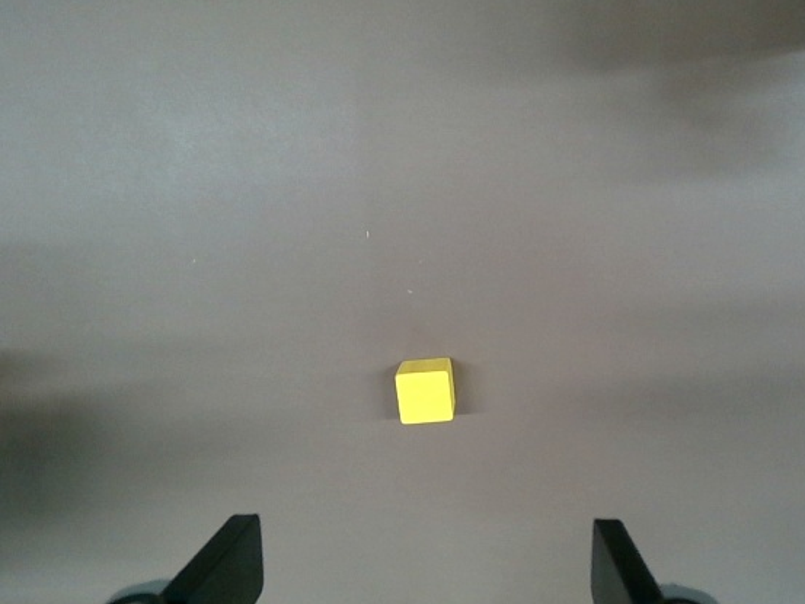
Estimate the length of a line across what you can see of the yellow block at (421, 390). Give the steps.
Physical size ≈ 5.1 cm
Endpoints: (397, 393), (453, 388)
Size in pixels = √((453 − 397)² + (393 − 388)²) = 56 px
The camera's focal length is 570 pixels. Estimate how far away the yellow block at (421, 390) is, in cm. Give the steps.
Depth = focal length × physical size / size in pixels = 570 × 5.1 / 56 = 51.9 cm
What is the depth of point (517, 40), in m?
0.494
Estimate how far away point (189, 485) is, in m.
0.599
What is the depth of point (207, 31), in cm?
49.8
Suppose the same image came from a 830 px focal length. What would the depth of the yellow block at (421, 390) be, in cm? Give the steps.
Depth = focal length × physical size / size in pixels = 830 × 5.1 / 56 = 75.6 cm
